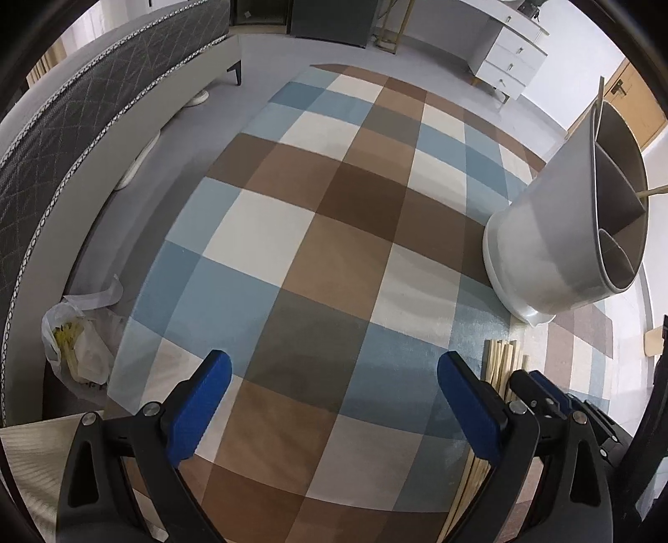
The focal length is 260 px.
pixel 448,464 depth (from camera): 0.14 m
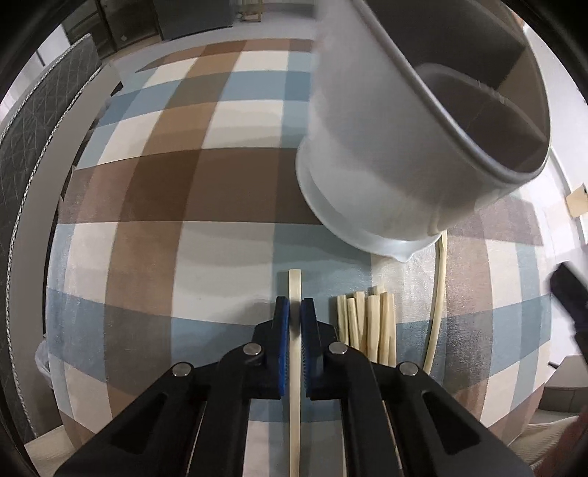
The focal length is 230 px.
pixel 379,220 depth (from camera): 0.10 m
